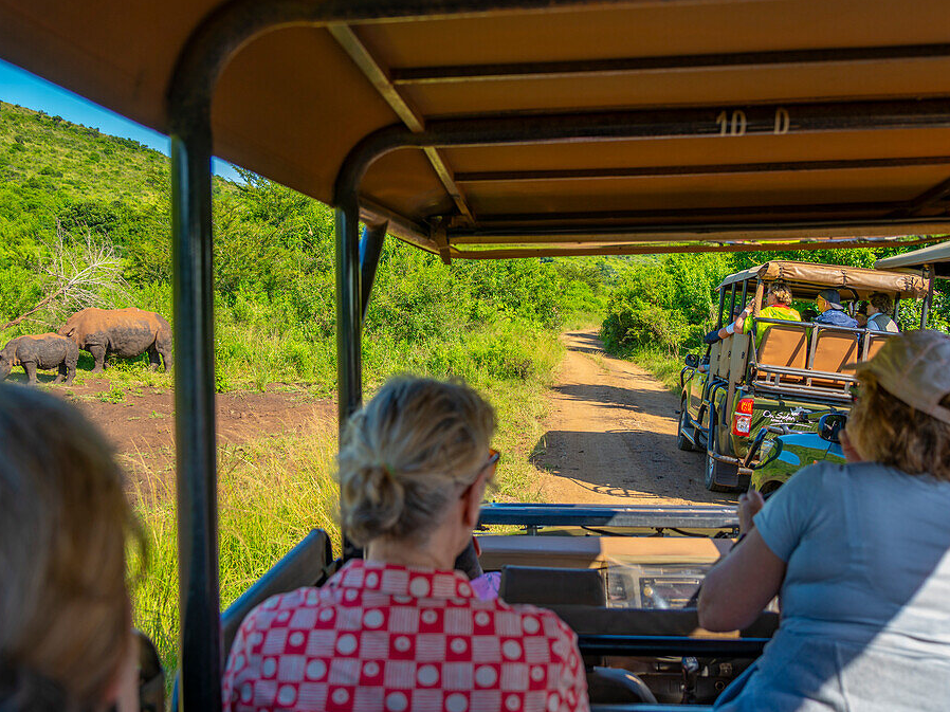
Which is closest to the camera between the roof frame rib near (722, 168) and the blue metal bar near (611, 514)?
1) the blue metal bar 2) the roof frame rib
2)
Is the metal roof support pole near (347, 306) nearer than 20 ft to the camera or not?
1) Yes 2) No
1)
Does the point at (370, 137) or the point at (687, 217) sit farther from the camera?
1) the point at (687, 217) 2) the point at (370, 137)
1)
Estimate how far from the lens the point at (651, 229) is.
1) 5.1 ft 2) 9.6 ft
2)
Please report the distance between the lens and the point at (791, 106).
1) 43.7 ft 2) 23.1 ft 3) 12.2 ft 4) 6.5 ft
4)
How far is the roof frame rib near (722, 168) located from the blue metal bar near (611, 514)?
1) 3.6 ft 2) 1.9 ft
1)
